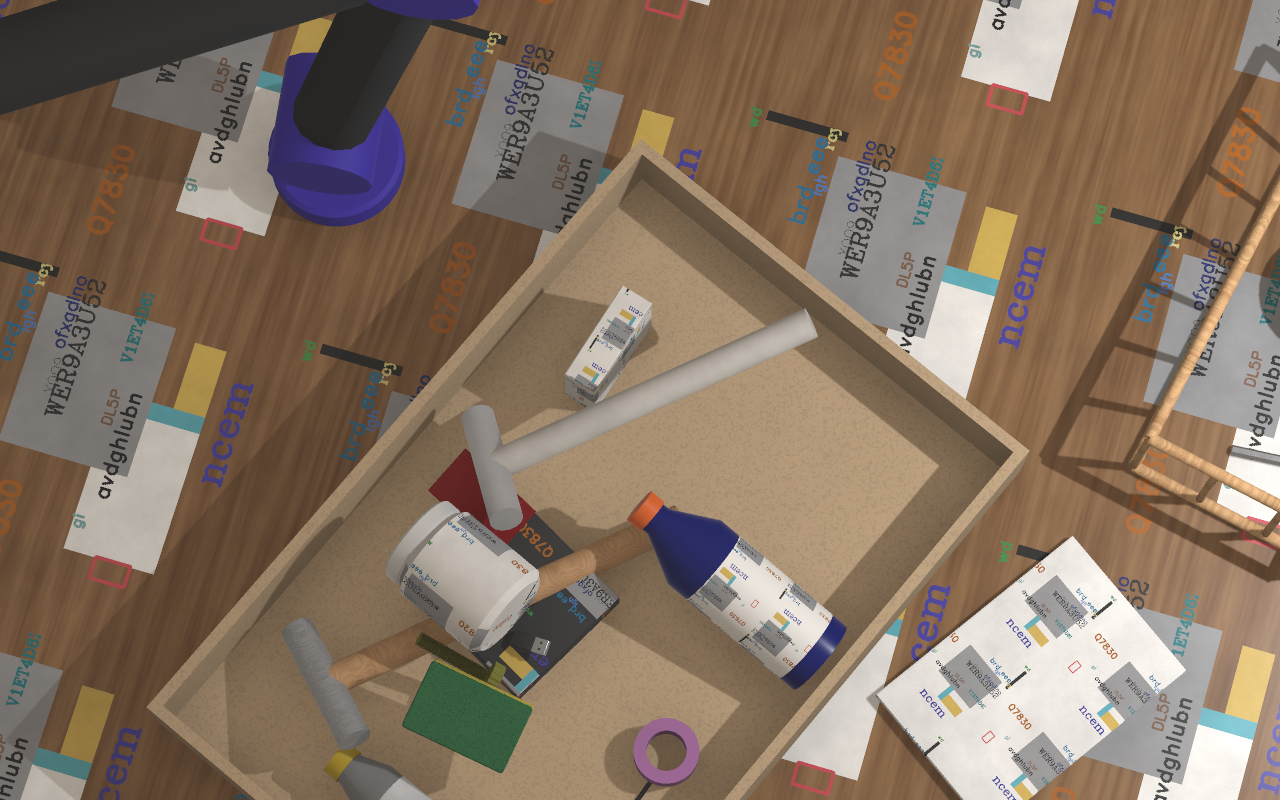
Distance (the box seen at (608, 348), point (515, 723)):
1 foot
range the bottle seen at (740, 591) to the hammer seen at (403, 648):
1 foot
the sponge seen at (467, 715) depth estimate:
10 feet
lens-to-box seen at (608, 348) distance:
10 feet
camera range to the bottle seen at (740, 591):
10 feet
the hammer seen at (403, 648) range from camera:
10 feet
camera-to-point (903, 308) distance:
11 feet
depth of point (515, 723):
10 feet
